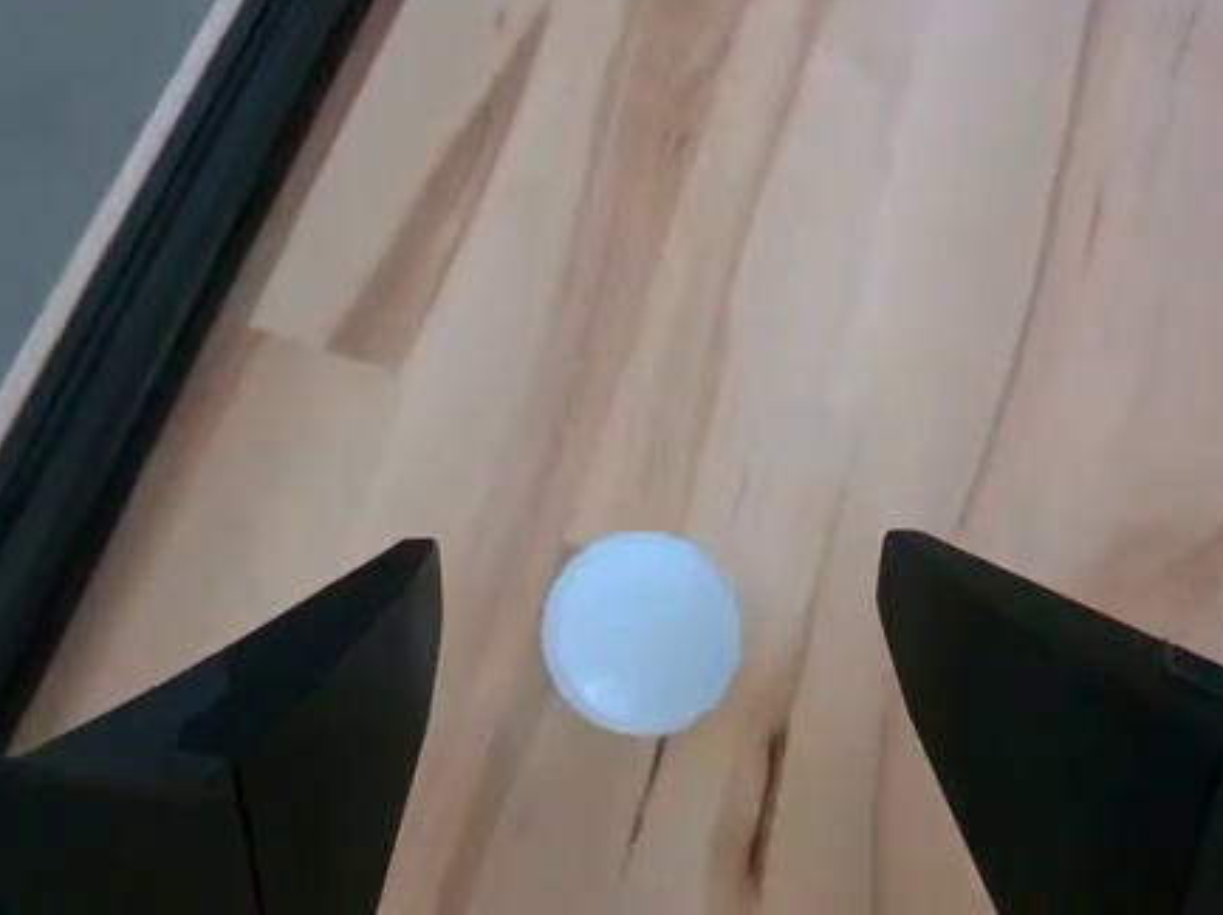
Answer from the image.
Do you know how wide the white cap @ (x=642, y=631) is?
2.5 cm
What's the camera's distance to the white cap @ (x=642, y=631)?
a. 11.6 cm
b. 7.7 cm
a
